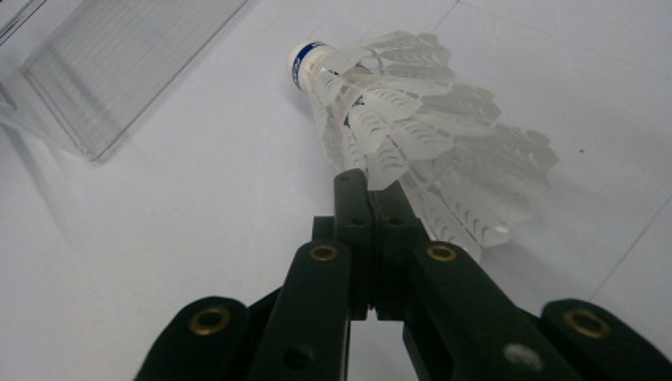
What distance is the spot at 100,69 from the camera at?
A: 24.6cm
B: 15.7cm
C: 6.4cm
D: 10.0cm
A: 24.6cm
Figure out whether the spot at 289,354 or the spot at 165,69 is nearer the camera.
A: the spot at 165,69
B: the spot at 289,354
B: the spot at 289,354
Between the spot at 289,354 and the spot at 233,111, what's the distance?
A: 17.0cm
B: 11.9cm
A: 17.0cm
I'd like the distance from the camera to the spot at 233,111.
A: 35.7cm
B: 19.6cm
B: 19.6cm
